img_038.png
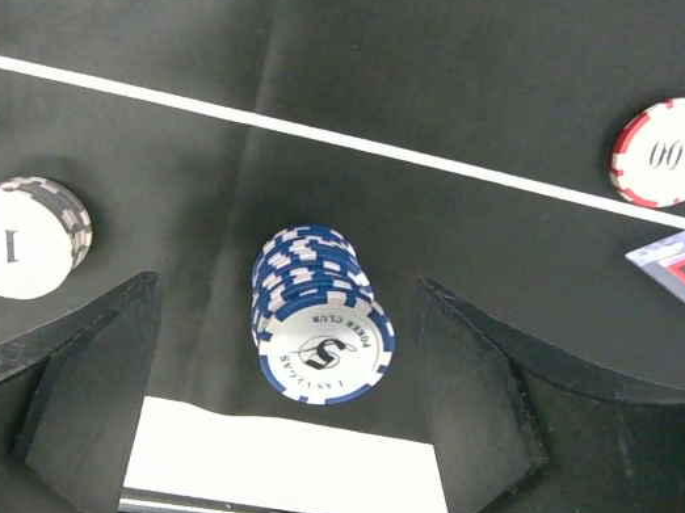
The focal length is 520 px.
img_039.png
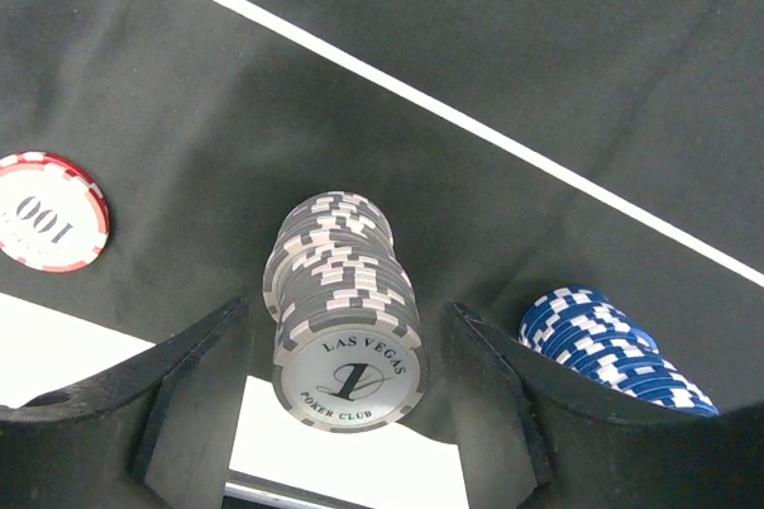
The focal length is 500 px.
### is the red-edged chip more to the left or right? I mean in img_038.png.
right

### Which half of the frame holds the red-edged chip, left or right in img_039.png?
left

